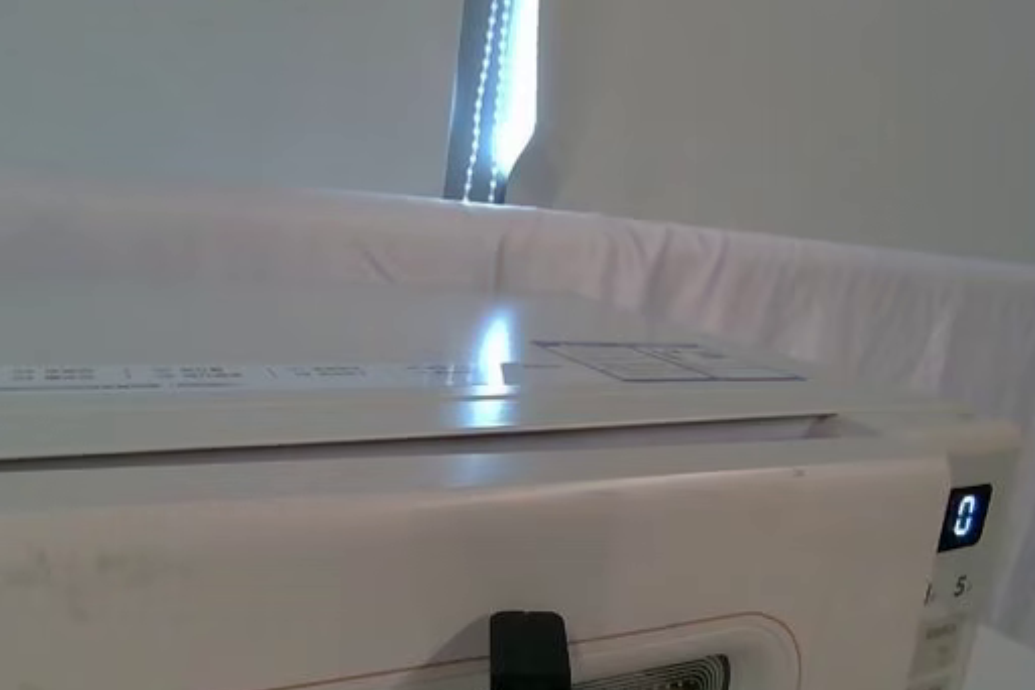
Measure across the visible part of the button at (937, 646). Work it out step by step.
True span ≈ 2.1 cm
Edge pixels: (933, 673), (943, 619)
Span in the image = sqrt((943 - 933)^2 + (673 - 619)^2) = 55 px
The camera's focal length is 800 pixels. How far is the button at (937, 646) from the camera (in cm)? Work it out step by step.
Distance from the camera = focal length * true span / span in the image = 800 * 2.1 / 55 = 30.5 cm
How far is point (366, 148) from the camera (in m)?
0.729
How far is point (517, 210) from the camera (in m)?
0.554
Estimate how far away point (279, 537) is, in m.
0.162
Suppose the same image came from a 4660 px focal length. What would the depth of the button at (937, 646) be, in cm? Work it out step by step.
Distance from the camera = focal length * true span / span in the image = 4660 * 2.1 / 55 = 177.9 cm
